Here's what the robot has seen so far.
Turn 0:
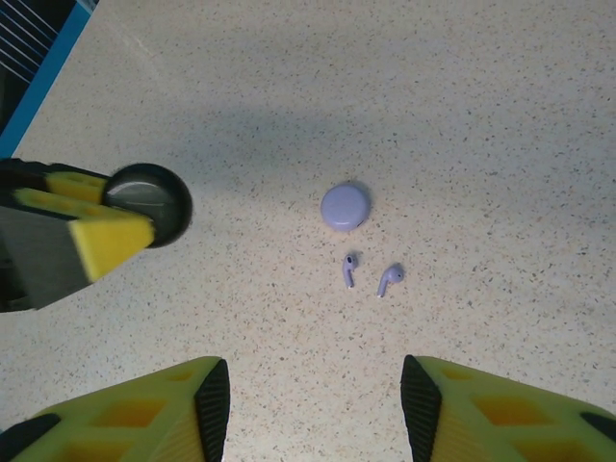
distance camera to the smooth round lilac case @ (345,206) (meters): 0.376
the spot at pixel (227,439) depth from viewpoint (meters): 0.355
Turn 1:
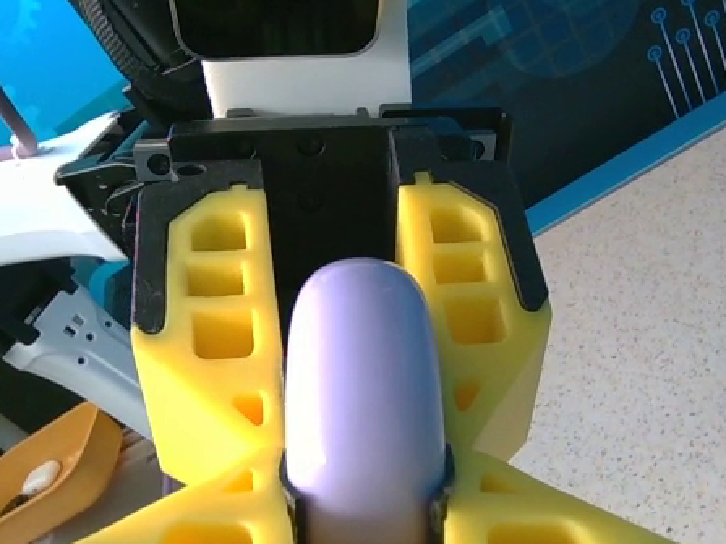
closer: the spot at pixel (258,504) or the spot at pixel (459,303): spot at pixel (258,504)
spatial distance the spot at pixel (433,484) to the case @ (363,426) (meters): 0.012
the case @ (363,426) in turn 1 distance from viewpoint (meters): 0.072
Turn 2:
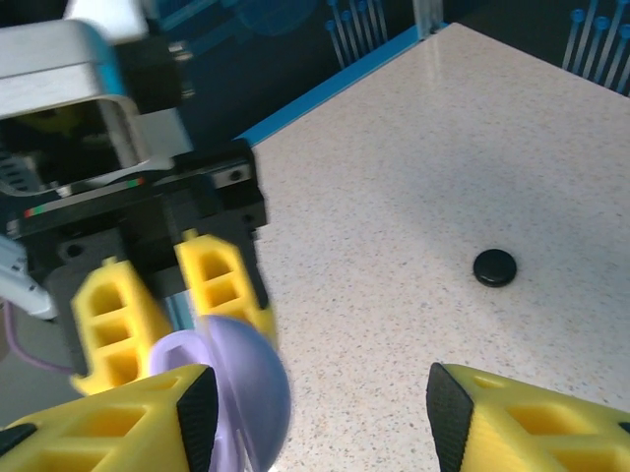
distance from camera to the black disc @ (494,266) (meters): 0.452
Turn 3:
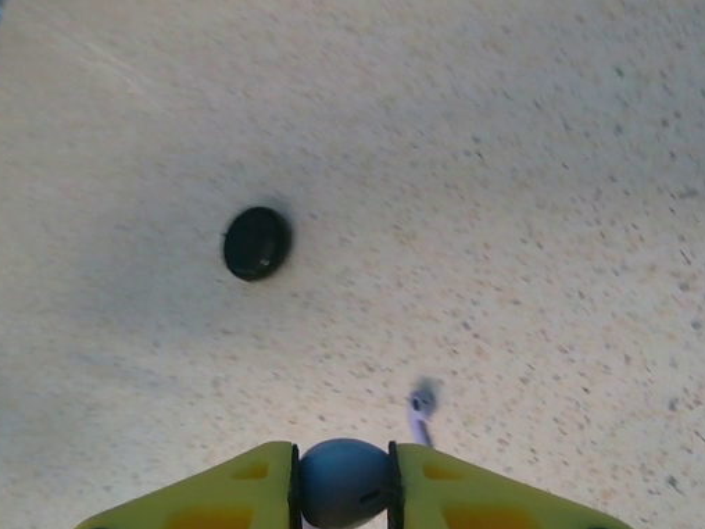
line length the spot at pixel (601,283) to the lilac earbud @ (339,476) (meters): 0.218
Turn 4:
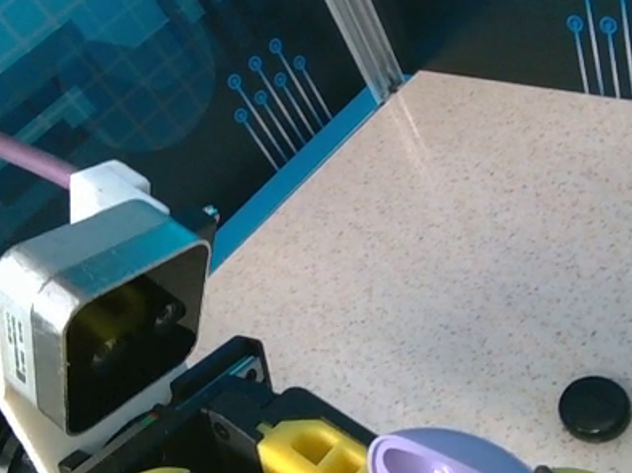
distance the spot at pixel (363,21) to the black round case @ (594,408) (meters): 0.619
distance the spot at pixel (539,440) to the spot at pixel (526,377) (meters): 0.054
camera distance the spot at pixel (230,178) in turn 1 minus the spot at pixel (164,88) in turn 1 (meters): -0.098
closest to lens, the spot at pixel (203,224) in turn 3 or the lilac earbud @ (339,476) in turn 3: lilac earbud @ (339,476) in turn 3
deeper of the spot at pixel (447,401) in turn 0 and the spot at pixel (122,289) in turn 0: spot at pixel (122,289) in turn 0
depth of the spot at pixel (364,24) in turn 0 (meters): 0.471
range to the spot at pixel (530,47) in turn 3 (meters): 0.310
